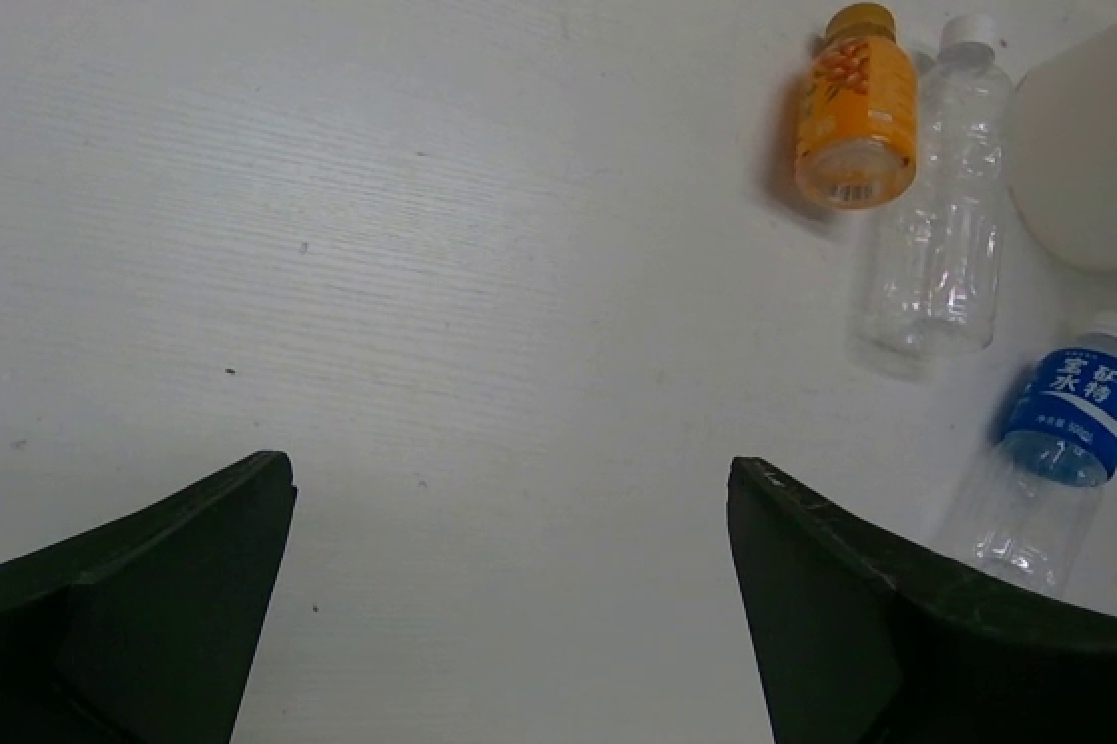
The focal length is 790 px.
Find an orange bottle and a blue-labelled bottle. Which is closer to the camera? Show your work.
Orange bottle: pixel (856, 126), depth: about 40.5 cm
Blue-labelled bottle: pixel (1024, 507), depth: about 51.0 cm
Compare the depths: 40.5 < 51.0
Closer: orange bottle
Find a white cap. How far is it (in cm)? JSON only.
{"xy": [968, 28], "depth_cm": 47.5}
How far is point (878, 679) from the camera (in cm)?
8.4
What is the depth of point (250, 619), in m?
0.131
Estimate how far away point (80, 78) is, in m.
0.329
